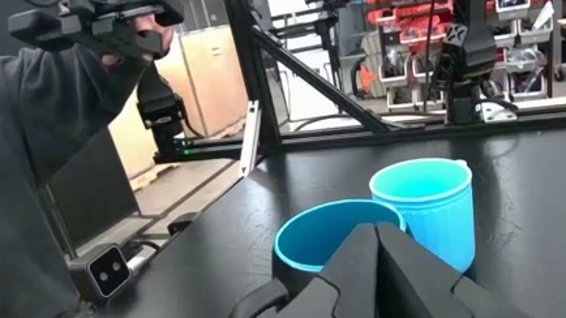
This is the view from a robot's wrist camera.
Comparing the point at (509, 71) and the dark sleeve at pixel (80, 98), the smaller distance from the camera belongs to the dark sleeve at pixel (80, 98).
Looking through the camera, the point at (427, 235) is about 33.1 cm away.
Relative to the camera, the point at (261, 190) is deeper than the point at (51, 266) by 15.3 cm.
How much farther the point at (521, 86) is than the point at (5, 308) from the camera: 171.8 cm.
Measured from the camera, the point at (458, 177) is 35.5 cm away.
